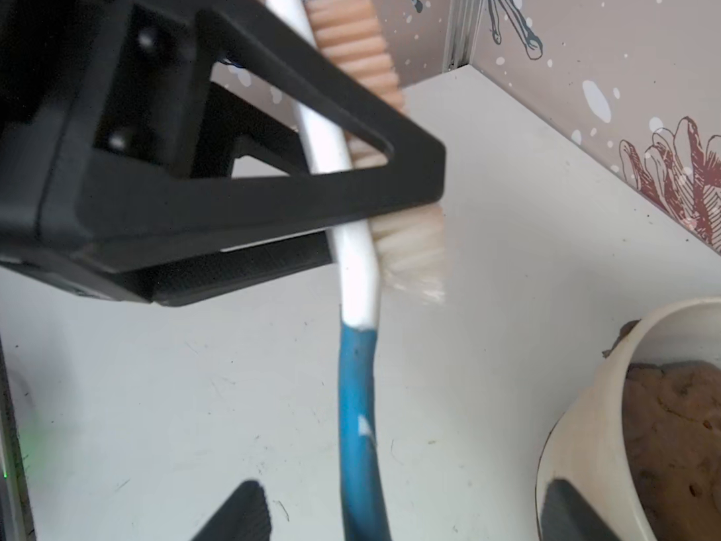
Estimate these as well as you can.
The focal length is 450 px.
- required lateral move for the blue-handled white brush: Left
- the blue-handled white brush vertical offset from gripper line, tool frame: 8.5 centimetres up
- the blue-handled white brush distance along gripper axis: 7.5 centimetres
